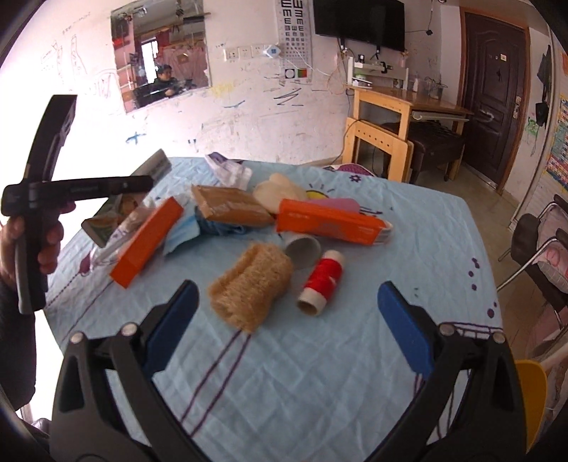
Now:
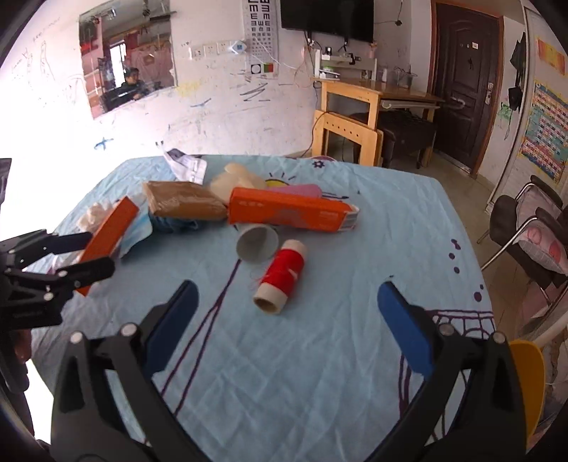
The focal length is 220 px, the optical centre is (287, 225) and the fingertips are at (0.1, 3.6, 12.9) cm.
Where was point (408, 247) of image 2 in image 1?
[433, 263]
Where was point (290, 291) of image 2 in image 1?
[329, 296]
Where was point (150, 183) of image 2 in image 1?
[199, 187]
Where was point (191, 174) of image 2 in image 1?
[234, 180]
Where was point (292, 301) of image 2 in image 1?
[330, 306]
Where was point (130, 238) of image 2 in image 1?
[175, 237]
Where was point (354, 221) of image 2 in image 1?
[387, 236]
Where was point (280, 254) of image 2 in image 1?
[322, 263]
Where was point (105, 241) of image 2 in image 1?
[148, 238]
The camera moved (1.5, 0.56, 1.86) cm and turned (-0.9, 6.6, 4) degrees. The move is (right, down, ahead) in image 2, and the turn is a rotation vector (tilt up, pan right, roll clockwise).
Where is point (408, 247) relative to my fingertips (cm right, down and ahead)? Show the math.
Same point in image 1: (433, 263)
Lens distortion: too large to triangulate
Depth ≈ 17.8 cm
Right of the camera ≈ 11.0 cm
Down from the camera ≈ 2.1 cm
Offset = (right, down, depth) − fingertips = (11.0, 2.1, 17.8) − (0.1, 3.6, 12.9) = (10.9, -1.5, 4.9) cm
If I closed now, would that point be between the fingertips? no
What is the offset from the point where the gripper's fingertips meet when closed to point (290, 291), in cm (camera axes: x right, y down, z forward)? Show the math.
Same point in image 1: (329, 296)
Lens distortion: too large to triangulate
Depth ≈ 14.1 cm
Right of the camera ≈ 0.2 cm
Down from the camera ≈ 4.4 cm
Offset = (right, down, depth) − fingertips = (0.2, 4.4, 14.1) − (0.1, 3.6, 12.9) = (0.1, 0.8, 1.2) cm
If I closed now, would that point be between the fingertips? maybe
